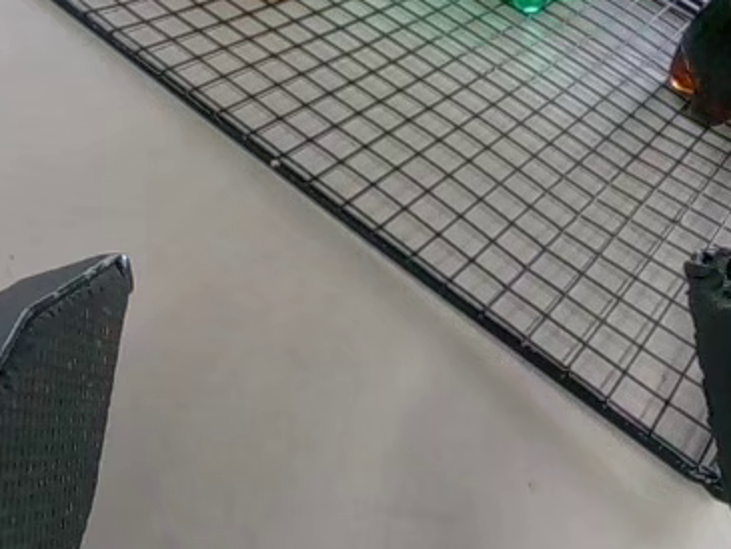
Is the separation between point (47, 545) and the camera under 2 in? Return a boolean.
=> false
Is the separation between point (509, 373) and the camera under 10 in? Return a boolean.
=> true
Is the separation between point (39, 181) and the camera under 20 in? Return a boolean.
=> true
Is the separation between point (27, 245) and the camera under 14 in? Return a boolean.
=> true
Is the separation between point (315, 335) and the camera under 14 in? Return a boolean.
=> true
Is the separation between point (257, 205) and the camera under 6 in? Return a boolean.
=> false
